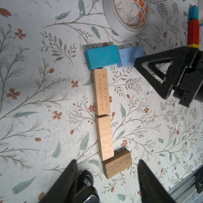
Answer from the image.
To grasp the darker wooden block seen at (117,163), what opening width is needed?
About 1.3 inches.

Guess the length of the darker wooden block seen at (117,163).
About 2.4 inches.

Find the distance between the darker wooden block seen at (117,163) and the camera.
About 8.6 inches.

